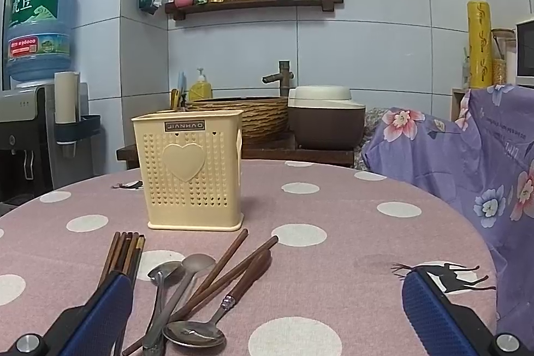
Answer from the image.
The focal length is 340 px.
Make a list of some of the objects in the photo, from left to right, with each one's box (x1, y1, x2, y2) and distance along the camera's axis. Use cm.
cream plastic utensil basket: [132, 110, 242, 231]; 42.5 cm
metal spoon: [147, 260, 184, 330]; 31.8 cm
metal spoon: [163, 252, 271, 348]; 22.7 cm
yellow soap bottle: [188, 68, 212, 103]; 141.2 cm
brown wicker basket: [190, 97, 288, 143]; 108.0 cm

